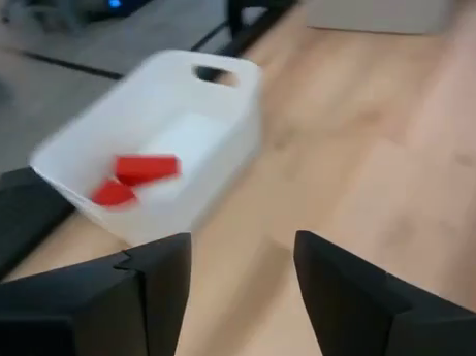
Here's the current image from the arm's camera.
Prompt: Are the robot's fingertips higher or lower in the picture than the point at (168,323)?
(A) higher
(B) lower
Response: A

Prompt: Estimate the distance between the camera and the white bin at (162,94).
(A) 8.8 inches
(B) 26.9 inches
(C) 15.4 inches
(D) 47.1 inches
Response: C

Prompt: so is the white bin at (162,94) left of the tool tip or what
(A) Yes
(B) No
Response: A

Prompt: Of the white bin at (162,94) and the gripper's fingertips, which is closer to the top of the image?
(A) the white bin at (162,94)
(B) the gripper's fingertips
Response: A

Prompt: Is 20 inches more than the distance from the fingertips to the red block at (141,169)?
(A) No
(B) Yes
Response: B

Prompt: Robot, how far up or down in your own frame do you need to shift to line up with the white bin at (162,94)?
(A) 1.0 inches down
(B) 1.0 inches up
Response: B

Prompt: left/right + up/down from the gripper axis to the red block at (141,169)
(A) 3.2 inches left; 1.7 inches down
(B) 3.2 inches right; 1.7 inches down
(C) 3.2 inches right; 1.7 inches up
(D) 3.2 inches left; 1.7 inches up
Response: A

